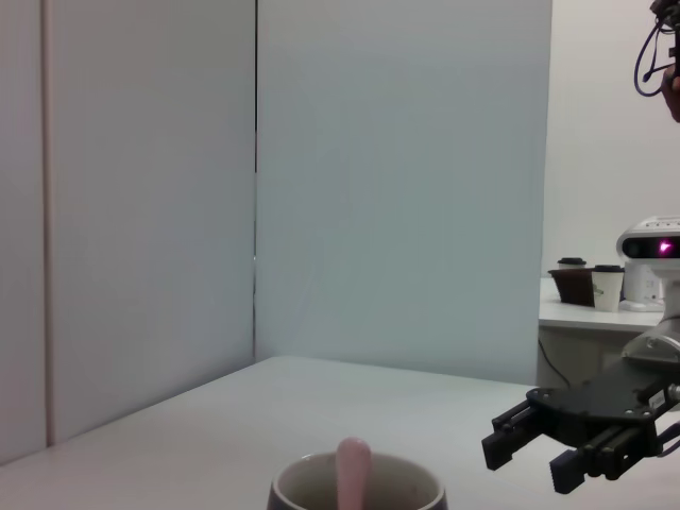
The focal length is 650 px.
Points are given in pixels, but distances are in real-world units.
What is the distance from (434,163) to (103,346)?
1.647 ft

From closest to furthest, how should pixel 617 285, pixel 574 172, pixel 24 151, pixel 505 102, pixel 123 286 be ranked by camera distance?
1. pixel 24 151
2. pixel 123 286
3. pixel 505 102
4. pixel 617 285
5. pixel 574 172

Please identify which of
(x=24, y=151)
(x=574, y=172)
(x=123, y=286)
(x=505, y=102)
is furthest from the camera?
(x=574, y=172)

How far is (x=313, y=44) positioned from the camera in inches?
37.60

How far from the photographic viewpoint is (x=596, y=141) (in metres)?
1.975

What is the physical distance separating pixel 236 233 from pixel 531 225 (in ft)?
1.352

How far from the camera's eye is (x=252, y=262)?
0.989 m

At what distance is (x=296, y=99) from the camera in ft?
3.176

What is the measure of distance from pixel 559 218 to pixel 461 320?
124.4 cm

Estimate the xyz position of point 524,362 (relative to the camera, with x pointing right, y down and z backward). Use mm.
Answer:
(262, 144, -889)

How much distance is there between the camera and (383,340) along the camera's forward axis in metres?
0.948

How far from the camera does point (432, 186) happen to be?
91.4 cm

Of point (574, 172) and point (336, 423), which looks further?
point (574, 172)

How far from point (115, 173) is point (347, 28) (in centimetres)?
43.4

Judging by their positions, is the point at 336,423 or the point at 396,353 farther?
the point at 396,353

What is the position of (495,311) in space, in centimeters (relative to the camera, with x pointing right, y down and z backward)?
(22.5, 7.5, -89.7)

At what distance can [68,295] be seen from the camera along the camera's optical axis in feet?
2.042

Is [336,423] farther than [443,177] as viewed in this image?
No

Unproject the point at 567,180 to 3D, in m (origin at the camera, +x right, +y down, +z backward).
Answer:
(0.723, -0.240, -2.006)

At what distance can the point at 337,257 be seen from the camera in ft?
3.160

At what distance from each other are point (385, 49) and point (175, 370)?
20.69 inches

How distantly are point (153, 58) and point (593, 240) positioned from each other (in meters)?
1.616

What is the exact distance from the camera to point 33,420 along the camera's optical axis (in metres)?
0.599
